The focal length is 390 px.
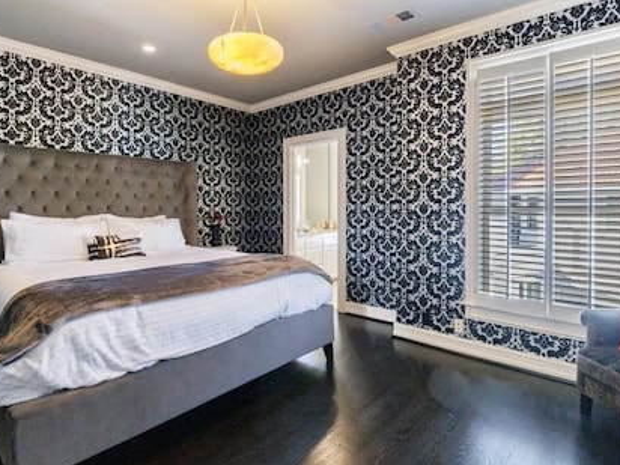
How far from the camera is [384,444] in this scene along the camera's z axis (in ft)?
7.08

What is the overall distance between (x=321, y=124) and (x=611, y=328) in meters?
3.43

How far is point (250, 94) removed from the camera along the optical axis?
196 inches

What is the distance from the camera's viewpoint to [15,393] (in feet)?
5.13

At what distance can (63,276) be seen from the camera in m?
2.44

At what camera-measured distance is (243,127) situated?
5441 mm

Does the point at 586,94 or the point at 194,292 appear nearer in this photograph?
the point at 194,292

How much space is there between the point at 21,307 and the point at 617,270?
3638mm

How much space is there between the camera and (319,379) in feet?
9.60

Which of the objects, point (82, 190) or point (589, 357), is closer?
point (589, 357)

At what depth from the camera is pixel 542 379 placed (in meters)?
3.00

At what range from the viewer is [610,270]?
2.81m

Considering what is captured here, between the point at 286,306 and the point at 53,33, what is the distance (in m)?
3.06

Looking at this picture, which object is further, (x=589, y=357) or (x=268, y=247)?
(x=268, y=247)

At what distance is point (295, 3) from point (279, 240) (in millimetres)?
3104

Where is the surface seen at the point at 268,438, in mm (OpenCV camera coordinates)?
(-238, 1130, 2187)

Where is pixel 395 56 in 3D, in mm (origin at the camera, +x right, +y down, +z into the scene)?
(818, -1730, 3733)

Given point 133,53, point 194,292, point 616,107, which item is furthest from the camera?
point 133,53

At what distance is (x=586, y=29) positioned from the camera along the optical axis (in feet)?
9.19

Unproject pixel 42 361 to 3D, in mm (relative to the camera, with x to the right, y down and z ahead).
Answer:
(-1131, 542, 1601)

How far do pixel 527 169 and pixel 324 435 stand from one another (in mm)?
2457

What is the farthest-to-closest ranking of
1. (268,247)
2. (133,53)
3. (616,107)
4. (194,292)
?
(268,247) > (133,53) > (616,107) > (194,292)

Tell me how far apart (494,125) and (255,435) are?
2.91m
